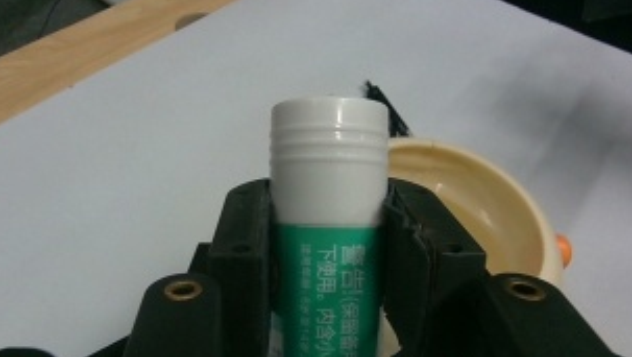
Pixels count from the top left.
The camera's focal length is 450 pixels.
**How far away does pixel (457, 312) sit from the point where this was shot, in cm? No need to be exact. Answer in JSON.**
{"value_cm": 8}

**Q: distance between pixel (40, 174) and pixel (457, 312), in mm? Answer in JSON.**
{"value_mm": 287}

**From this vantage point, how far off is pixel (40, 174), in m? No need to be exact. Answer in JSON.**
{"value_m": 0.28}

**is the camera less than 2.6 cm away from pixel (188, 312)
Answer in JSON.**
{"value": false}

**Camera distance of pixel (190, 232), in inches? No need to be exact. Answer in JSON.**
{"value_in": 11}

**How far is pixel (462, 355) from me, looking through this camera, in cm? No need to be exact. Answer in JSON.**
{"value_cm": 8}

